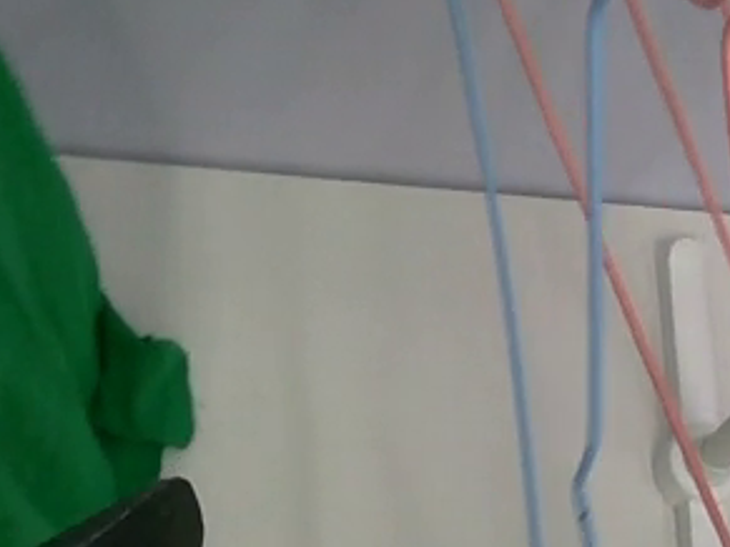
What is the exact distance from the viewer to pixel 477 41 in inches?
24.76

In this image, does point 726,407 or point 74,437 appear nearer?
point 74,437

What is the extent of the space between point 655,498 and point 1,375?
0.424 meters

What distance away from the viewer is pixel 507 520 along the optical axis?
2.048 feet

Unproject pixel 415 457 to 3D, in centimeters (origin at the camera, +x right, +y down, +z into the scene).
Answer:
(3.4, 12.2, 64.1)

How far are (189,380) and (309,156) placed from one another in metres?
0.188

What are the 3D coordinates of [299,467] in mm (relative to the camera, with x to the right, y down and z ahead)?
(-41, 125, 629)

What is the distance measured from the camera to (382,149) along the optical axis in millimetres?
722

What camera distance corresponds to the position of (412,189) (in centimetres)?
75.2

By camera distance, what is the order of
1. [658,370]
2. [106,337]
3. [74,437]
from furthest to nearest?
[658,370], [106,337], [74,437]

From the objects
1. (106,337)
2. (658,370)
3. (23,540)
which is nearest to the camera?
(23,540)

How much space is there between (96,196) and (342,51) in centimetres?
20.6

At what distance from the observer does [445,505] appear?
0.626 m

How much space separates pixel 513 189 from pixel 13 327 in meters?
0.415

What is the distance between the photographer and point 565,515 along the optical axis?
63.0cm

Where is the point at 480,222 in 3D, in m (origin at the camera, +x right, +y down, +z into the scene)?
(0.088, -0.038, 0.745)

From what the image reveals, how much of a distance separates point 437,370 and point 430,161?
0.158 m

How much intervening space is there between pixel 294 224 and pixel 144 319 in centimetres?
12.7

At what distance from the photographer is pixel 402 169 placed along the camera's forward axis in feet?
2.434

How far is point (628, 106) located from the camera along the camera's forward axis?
67.5 cm

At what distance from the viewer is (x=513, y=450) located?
65.1cm

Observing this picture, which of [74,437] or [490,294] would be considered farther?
[490,294]

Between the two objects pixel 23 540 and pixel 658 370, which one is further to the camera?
pixel 658 370
